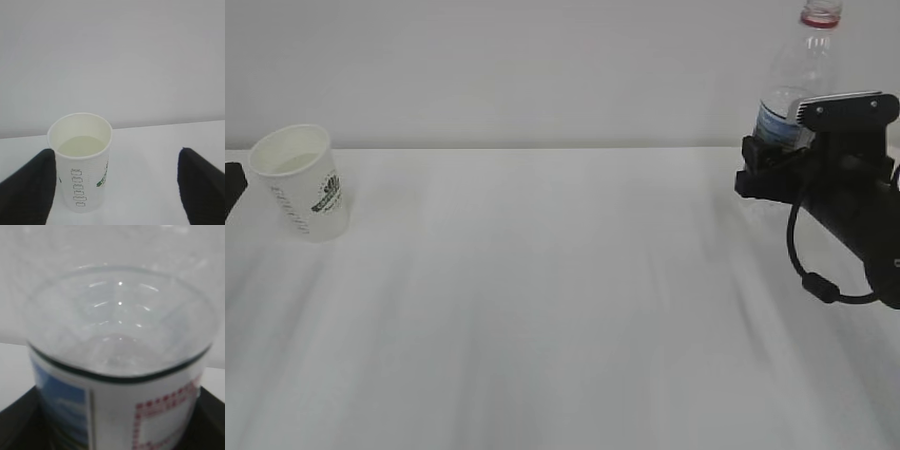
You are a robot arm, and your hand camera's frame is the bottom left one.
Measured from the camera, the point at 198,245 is 0.259 m away.
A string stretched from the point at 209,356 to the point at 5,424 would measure 0.306 m.
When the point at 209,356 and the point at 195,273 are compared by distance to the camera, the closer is the point at 195,273.
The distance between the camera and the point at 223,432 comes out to 0.066 m.
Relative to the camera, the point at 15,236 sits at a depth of 0.272 m.
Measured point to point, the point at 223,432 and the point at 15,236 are 0.292 m apart.
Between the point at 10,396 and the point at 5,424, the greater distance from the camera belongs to the point at 10,396.
